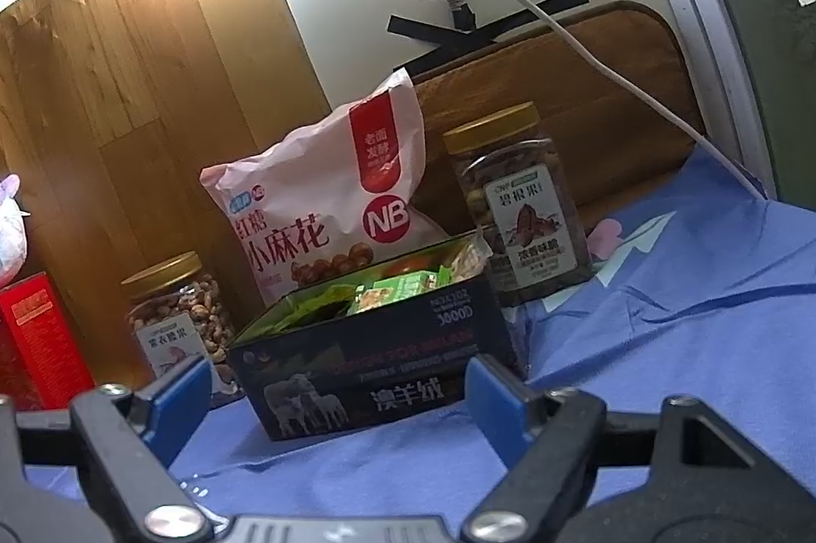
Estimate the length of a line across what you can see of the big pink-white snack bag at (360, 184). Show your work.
Real span ≈ 20.0 cm
Edge pixels: (242, 244), (424, 152)
Span in the image = √((424 − 242)² + (244 − 152)²) = 204 px
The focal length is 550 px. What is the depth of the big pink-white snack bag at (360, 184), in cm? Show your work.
Distance from the camera = focal length × real span / span in the image = 550 × 20.0 / 204 = 53.9 cm
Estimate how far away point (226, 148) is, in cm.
58.3
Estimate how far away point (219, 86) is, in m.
0.57
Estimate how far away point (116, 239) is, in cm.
61.9
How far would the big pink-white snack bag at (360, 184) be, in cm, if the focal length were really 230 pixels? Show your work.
Distance from the camera = focal length × real span / span in the image = 230 × 20.0 / 204 = 22.5 cm
